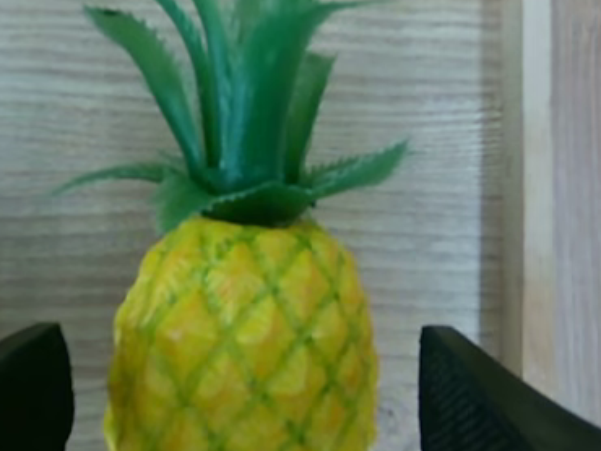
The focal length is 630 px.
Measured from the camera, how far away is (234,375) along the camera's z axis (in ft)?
0.38

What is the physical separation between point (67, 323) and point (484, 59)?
136 mm

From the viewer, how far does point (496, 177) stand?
0.18m

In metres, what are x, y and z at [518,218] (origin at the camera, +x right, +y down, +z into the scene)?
(0.058, -0.002, 0.165)

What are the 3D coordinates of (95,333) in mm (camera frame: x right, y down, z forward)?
(-54, 28, 170)

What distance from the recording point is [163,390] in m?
0.12

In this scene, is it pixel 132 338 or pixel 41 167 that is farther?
pixel 41 167

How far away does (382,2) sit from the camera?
0.574 ft

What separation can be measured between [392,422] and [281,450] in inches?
2.57

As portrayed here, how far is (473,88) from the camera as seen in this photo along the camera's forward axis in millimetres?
177

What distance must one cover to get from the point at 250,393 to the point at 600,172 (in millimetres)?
131

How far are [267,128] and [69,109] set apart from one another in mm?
74

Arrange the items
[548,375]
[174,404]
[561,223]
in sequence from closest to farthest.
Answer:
[174,404], [548,375], [561,223]

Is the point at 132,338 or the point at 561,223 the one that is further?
the point at 561,223

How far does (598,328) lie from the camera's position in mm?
187

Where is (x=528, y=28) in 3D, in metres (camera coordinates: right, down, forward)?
(0.061, -0.052, 0.162)

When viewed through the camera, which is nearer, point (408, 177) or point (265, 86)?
point (265, 86)

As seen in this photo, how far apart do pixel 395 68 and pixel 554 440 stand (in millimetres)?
124

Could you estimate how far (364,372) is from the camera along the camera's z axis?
12.8cm

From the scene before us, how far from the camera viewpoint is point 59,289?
0.17m

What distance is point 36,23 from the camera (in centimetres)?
17.0

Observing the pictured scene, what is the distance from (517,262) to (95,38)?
5.09 inches

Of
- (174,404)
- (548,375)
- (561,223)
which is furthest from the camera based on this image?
(561,223)
